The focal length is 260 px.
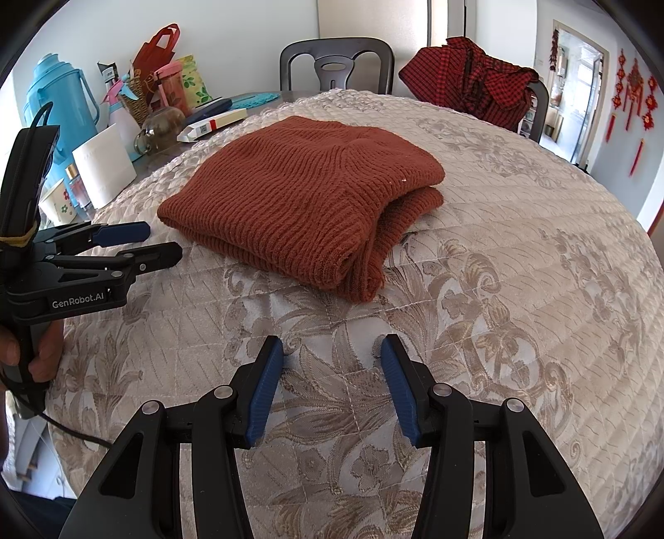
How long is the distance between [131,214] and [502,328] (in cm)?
35.5

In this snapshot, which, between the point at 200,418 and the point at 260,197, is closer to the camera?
the point at 200,418

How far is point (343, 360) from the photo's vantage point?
4.69 inches

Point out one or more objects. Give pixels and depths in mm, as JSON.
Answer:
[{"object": "red checked garment", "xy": [477, 91], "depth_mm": 490}]

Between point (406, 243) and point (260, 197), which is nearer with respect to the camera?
point (260, 197)

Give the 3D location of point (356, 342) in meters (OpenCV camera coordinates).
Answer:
(0.013, 0.032, 0.124)

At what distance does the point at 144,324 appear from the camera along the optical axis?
0.13 meters

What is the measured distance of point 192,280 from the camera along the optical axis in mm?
155

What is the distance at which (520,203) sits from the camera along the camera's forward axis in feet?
0.66

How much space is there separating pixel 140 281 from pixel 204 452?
160mm

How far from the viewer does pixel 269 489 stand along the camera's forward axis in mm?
80

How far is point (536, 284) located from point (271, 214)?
18.5 cm

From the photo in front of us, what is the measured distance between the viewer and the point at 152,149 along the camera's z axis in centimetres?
36.3

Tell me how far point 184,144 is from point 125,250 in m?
0.35

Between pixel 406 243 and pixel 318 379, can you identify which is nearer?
pixel 318 379

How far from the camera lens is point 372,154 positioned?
0.16m

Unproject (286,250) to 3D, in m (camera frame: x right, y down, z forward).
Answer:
(-0.021, -0.014, 0.122)

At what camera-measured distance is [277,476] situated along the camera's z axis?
3.30 inches
